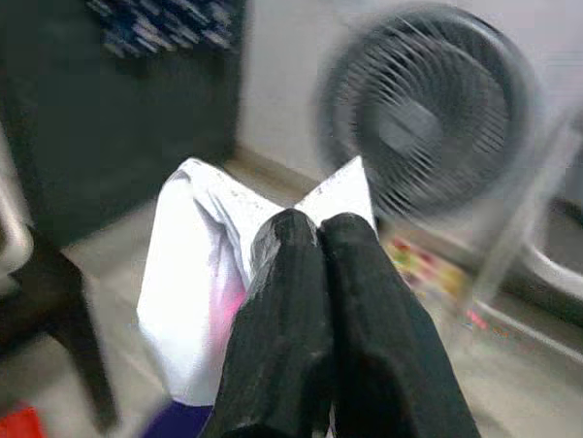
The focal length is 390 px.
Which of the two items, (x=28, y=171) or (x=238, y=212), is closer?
(x=238, y=212)

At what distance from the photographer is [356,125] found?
0.498m

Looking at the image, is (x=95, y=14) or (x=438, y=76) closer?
(x=438, y=76)

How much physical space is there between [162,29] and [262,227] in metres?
1.051

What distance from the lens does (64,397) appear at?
81.5 centimetres

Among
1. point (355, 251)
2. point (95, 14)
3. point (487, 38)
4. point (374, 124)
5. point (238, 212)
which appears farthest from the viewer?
point (95, 14)

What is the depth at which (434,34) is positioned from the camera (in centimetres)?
42.6

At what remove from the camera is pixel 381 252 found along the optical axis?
78mm

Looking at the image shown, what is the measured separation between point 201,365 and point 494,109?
437 mm

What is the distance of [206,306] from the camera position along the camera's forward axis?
0.110 m

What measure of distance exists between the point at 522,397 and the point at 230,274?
1.058 metres

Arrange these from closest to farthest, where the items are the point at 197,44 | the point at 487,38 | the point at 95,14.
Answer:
the point at 487,38 → the point at 95,14 → the point at 197,44

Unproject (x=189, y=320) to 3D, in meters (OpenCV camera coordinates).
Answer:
(-0.028, 0.028, 0.110)

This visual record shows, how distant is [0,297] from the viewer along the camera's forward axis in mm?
458

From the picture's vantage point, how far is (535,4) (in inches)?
35.18

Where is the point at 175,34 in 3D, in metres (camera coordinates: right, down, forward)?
(-0.310, -0.490, 1.033)

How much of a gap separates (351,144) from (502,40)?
0.197m

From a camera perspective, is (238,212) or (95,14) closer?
(238,212)

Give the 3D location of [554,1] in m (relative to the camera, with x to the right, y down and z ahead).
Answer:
(0.584, -0.483, 0.875)

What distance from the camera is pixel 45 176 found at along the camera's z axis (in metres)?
0.937

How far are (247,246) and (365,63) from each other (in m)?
0.416

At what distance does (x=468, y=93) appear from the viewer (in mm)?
435

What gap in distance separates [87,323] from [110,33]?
0.662 m
